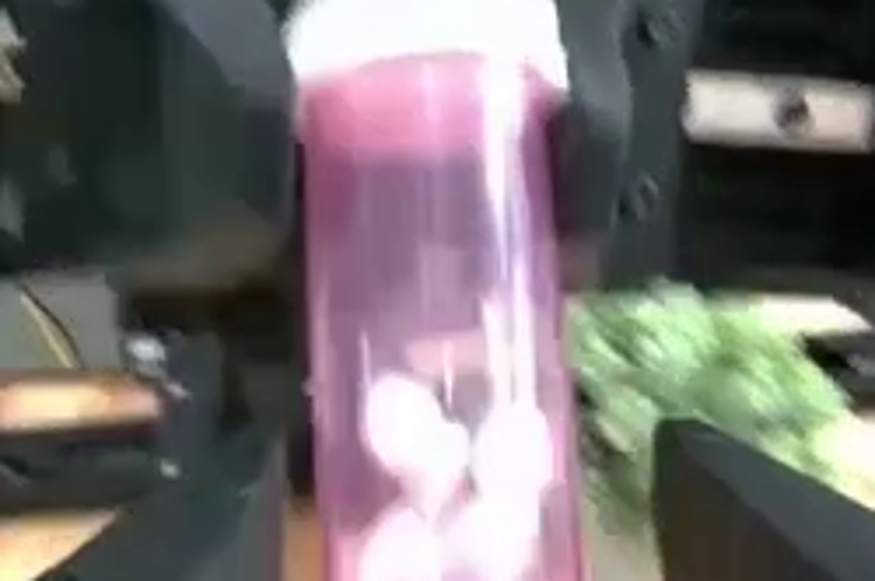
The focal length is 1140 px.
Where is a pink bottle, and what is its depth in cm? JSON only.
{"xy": [421, 36], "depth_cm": 11.5}
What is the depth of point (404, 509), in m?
0.103
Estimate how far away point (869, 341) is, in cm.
68.2
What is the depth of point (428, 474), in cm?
10.3
